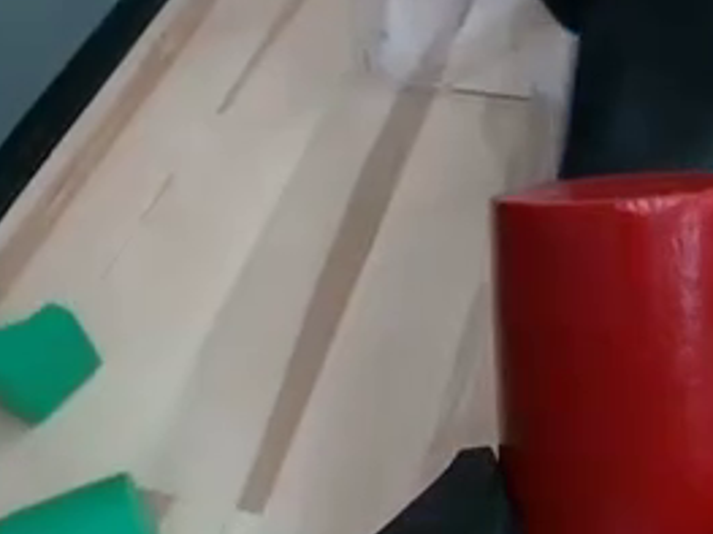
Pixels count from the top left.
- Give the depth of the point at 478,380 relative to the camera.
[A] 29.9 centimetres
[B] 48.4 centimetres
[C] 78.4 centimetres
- [A]
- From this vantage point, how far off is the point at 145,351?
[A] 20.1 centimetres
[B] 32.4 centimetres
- [B]
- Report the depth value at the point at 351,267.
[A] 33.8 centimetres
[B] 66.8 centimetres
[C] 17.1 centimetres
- [A]
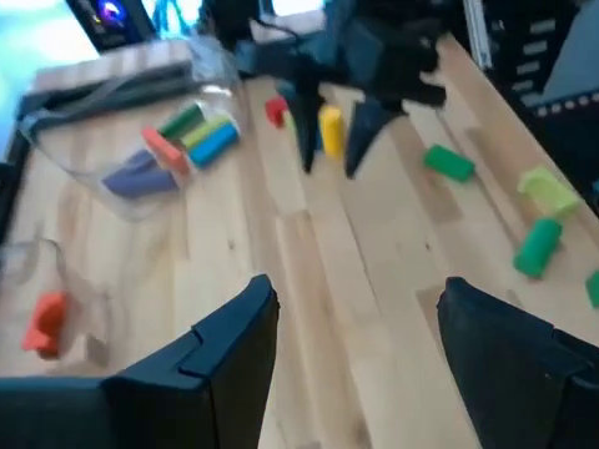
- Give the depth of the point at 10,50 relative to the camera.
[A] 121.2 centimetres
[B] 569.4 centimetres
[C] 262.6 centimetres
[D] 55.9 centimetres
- [C]
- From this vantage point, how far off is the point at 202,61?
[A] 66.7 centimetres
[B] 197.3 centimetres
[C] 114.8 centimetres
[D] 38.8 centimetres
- [A]
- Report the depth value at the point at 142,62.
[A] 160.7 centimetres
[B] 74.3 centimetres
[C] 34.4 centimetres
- [B]
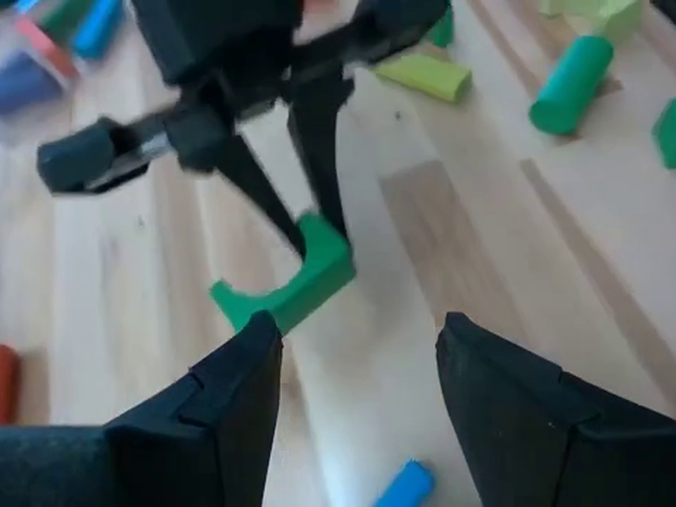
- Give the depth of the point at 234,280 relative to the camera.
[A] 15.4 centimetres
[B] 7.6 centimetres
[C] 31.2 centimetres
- [C]
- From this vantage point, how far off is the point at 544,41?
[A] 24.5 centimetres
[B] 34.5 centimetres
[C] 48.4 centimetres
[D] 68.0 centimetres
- [B]
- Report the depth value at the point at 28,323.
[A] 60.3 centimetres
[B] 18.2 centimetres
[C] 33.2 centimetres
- [C]
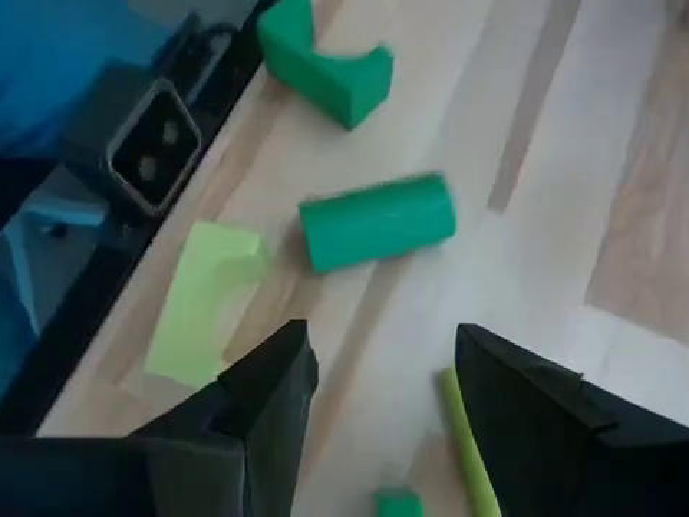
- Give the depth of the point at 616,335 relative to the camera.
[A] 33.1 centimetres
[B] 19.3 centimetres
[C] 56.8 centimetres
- [B]
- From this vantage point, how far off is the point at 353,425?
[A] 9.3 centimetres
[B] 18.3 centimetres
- [B]
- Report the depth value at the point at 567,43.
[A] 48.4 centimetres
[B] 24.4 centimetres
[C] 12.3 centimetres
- [B]
